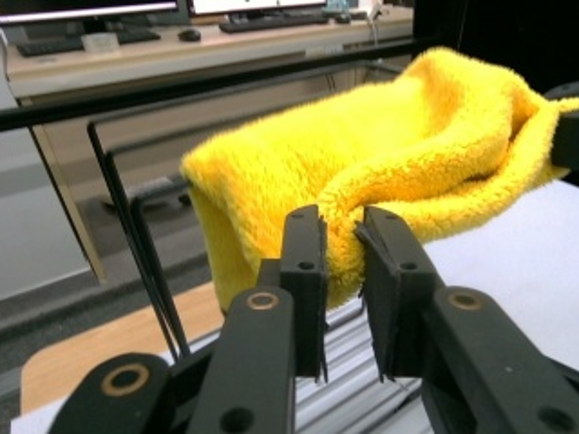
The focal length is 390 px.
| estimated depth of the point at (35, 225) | 1.22 m. |
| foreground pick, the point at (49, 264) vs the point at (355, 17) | The point at (49, 264). |
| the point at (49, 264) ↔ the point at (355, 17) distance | 1.51 m. |
